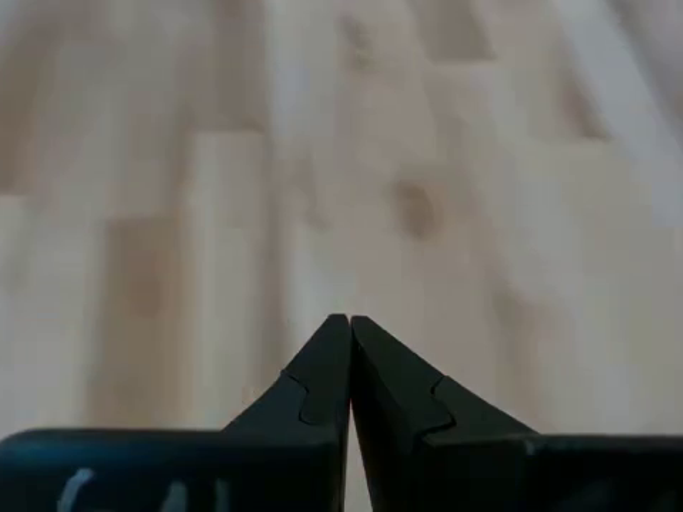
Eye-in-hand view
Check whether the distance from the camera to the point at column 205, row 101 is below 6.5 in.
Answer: nope
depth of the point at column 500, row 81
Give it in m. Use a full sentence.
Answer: From where the picture was taken, the point at column 500, row 81 is about 0.263 m away.
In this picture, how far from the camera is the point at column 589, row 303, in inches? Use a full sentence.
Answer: The point at column 589, row 303 has a depth from the camera of 8.0 in.
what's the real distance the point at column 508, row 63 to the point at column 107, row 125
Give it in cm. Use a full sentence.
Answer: Measured in 3D, the distance from the point at column 508, row 63 to the point at column 107, row 125 is 22.7 cm.
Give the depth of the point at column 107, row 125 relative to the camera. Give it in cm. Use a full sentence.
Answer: The point at column 107, row 125 sits 23.8 cm from the camera.
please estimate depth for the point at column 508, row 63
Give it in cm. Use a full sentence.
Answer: The distance from the camera to the point at column 508, row 63 is 27.0 cm.
